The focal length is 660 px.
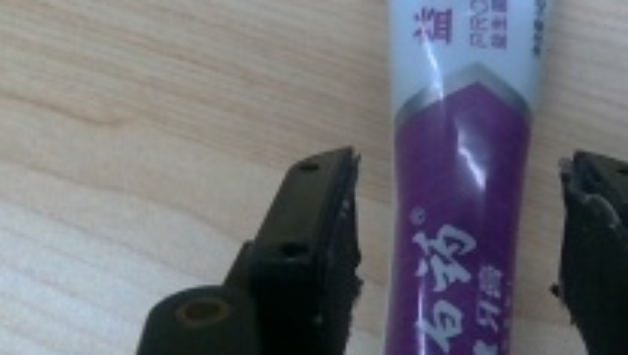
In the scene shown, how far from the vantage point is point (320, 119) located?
16.3 cm

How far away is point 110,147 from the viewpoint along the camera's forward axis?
0.170m

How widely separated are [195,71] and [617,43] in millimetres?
104

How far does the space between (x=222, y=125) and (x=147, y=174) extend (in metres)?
0.022

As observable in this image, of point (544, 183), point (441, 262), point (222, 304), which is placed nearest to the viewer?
point (222, 304)

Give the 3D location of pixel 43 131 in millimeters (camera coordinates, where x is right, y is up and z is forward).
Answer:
(-66, 11, 172)

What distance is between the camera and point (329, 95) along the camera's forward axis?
0.534 ft

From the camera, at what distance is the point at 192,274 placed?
16.7 cm

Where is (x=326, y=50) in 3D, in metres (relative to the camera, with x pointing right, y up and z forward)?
(0.003, 0.031, 0.163)

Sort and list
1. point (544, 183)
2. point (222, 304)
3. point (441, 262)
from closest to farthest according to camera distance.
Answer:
point (222, 304)
point (441, 262)
point (544, 183)

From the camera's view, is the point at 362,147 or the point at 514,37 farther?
the point at 362,147

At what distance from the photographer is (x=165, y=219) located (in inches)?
6.61

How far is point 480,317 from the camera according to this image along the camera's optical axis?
0.129 metres

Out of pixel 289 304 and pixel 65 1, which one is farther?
pixel 65 1

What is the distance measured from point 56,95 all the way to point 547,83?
4.78 inches

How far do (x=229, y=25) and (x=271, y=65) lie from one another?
0.047 ft

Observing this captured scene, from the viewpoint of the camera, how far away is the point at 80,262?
171mm

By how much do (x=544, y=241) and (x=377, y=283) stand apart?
42 mm

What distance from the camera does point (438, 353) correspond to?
129 mm

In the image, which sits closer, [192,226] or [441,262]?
[441,262]

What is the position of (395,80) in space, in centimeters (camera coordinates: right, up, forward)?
(1.8, 2.1, 14.1)

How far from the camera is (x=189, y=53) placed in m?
0.167
